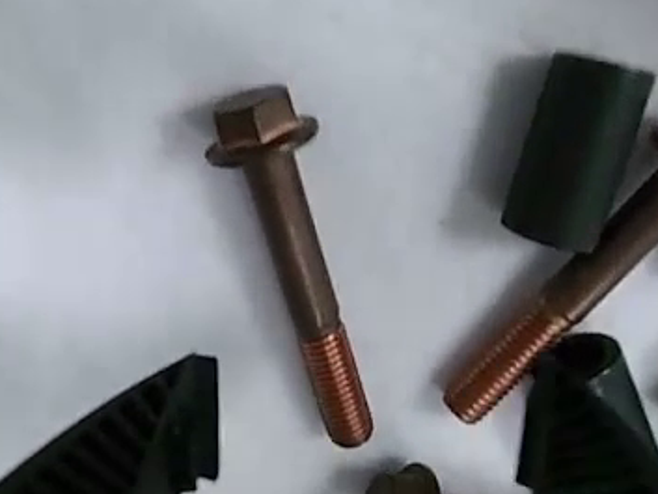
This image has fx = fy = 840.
Query: Quick one: depth of the point at (178,148)? Report lengths in mm. Return JSON.
Result: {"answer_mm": 159}
Query: What distance is the point at (166,288) from the camera at? Report lengths in mm. Return JSON.
Result: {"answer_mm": 166}
Query: Checking: how far is the point at (241,226) from my camera right now? Report lengths in mm. Return JSON.
Result: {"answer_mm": 165}
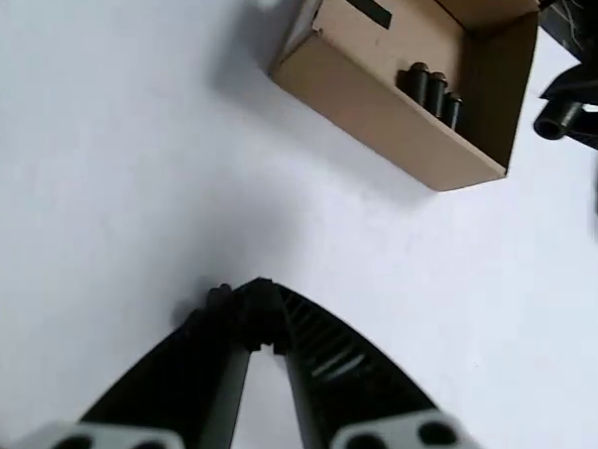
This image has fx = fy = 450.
Query: Quick one: depth of the point at (416,278)? Report lengths in mm. Return JSON.
Result: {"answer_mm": 365}
Query: What distance is the point at (427,374) from the camera at? Report lengths in mm. Return JSON.
Result: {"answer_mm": 352}
Query: Checking: how far is the point at (402,424) from my camera right now? Report lengths in mm. Return JSON.
Result: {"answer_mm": 77}
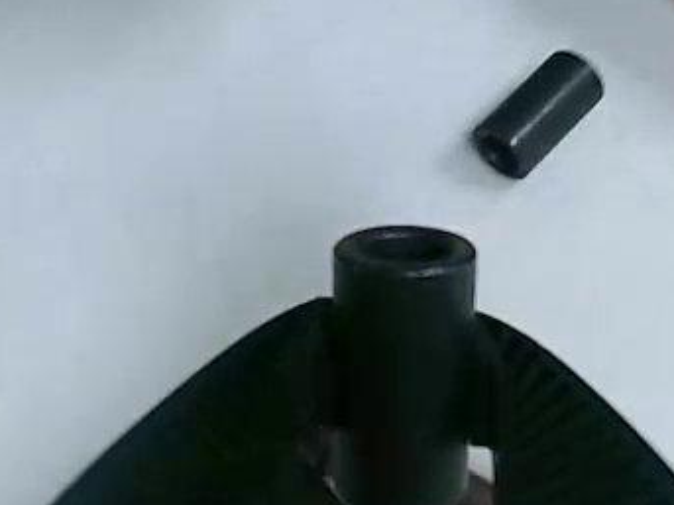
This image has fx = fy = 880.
Query: Quick one: depth of the point at (409,378)? Report lengths in mm. Return JSON.
Result: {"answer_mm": 115}
Query: What distance is the point at (28,460) from the camera at? Report lengths in mm. Return JSON.
Result: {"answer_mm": 202}
Query: Checking: how far is the point at (175,285) from my camera right now? Report lengths in mm. Return JSON.
Result: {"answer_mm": 221}
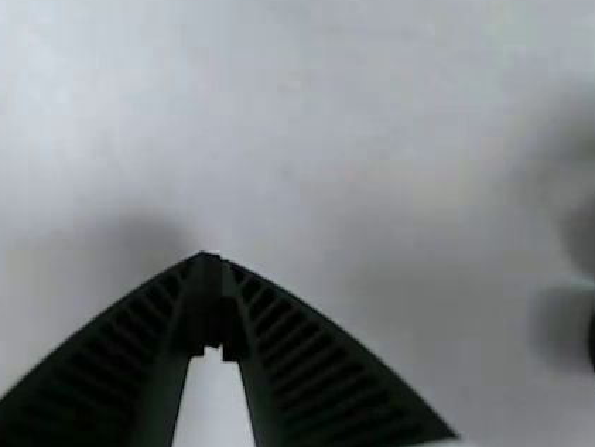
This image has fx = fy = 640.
Query: Quick one: depth of the point at (534,299)? Report lengths in mm. Return JSON.
Result: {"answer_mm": 147}
Query: What distance is the point at (139,47) from the camera at? Report lengths in mm. Return JSON.
Result: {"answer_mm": 143}
Query: Checking: how far is the point at (163,208) from my camera right now? Report lengths in mm. Return JSON.
Result: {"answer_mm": 144}
